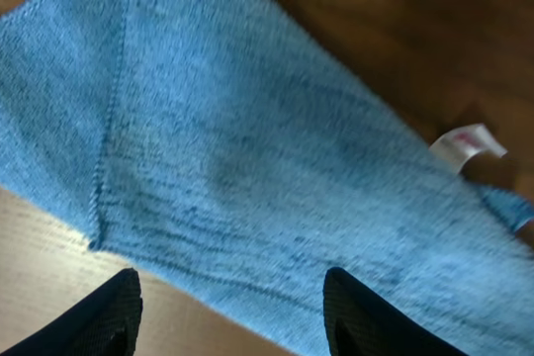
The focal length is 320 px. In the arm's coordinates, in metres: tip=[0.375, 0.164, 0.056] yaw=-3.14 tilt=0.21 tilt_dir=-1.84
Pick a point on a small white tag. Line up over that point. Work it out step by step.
Small white tag: pixel (466, 141)
Spot straight below the gripper: (220, 220)
Gap right in the image ≈ 0.119 m
Gap up in the image ≈ 0.039 m
Image right, in the arm's axes = (cos(yaw), sin(yaw)) = (cos(-3.14), sin(-3.14)) = (-1.000, -0.002)
Image up, in the arm's axes = (-sin(yaw), cos(yaw)) = (0.002, -1.000)
Move = gap right × image right + gap up × image up = 0.119 × (-1.000, -0.002) + 0.039 × (0.002, -1.000) = (-0.119, -0.039) m
Target = tip + move = (0.375, 0.164) + (-0.119, -0.039) = (0.256, 0.125) m
Distance to move = √((-0.119)² + (-0.039)²) = 0.125 m
Lined up before the move (within 0.02 m)? 0.125 ≥ 0.02, so no
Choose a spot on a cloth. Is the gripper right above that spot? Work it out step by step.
Cloth: pixel (163, 115)
Spot straight below the gripper: (220, 220)
Gap right in the image ≈ -0.025 m
Gap up in the image ≈ 0.050 m
Image right, in the arm's axes = (cos(yaw), sin(yaw)) = (cos(-3.14), sin(-3.14)) = (-1.000, -0.002)
Image up, in the arm's axes = (-sin(yaw), cos(yaw)) = (0.002, -1.000)
Move = gap right × image right + gap up × image up = -0.025 × (-1.000, -0.002) + 0.050 × (0.002, -1.000) = (0.025, -0.050) m
Target = tip + move = (0.375, 0.164) + (0.025, -0.050) = (0.400, 0.114) m
Distance to move = √(0.025² + (-0.050)²) = 0.056 m
Lined up (within 0.02 m)? 0.056 ≥ 0.02, so no
